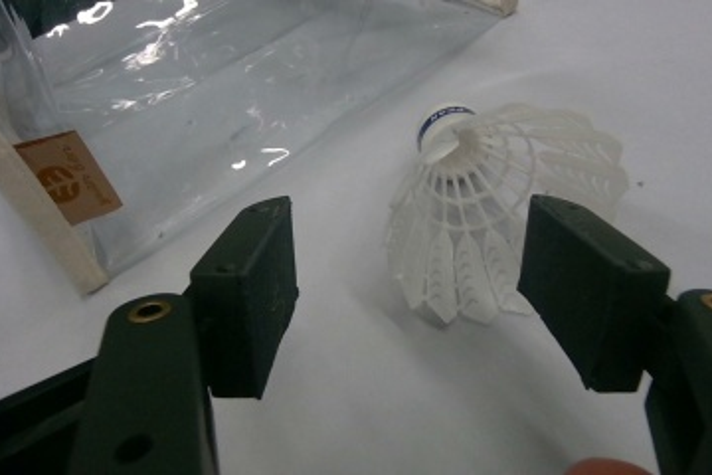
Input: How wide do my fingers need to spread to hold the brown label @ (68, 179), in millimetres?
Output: 19 millimetres
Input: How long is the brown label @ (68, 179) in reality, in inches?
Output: 1.2 inches
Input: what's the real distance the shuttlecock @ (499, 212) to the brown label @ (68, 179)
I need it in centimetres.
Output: 14.5 centimetres
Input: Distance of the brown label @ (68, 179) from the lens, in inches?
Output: 5.5 inches
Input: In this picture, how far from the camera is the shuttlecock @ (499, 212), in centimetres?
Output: 15.0 centimetres
